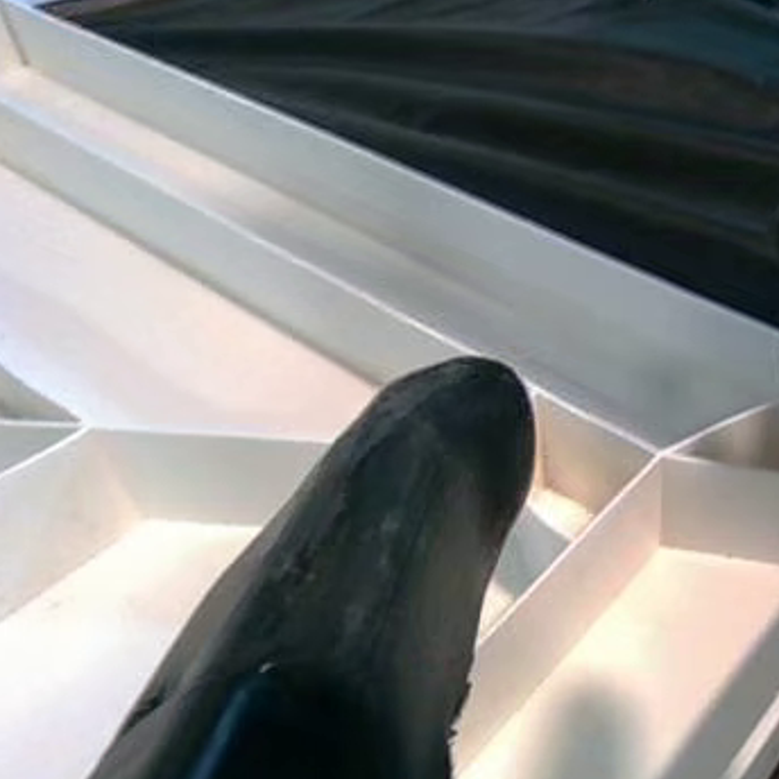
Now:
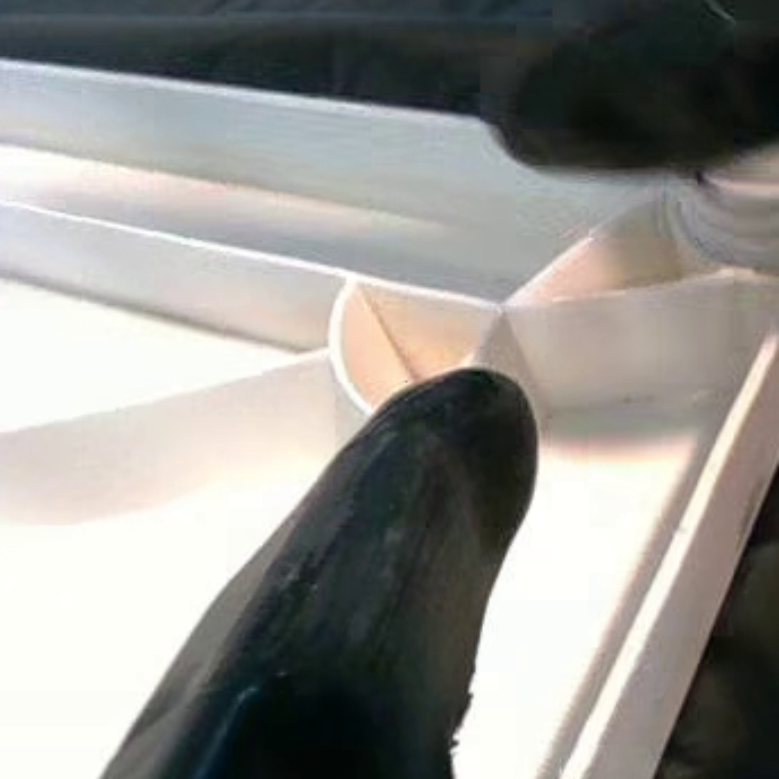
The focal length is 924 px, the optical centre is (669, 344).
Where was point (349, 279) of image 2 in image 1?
[529, 385]
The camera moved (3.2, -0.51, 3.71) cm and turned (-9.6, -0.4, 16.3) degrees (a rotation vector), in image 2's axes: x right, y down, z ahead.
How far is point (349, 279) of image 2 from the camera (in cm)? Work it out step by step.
Same point in image 1: (529, 385)
Lens distortion: small
Without the rotation = (529, 385) rotated by (9.6, 0.4, -16.3) degrees = (530, 269)
Parallax in x = 530 - 349 = 181 px
Pixels from centre = 530 - 669 = -139 px
Depth = (focal length * move right - pixels from centre * move ahead) / parallax = (924 * 3.2 - (-139) * 3.71) / 181 = (2956.8 - (-515.69)) / 181 = 3472.49 / 181 = 19.2 cm
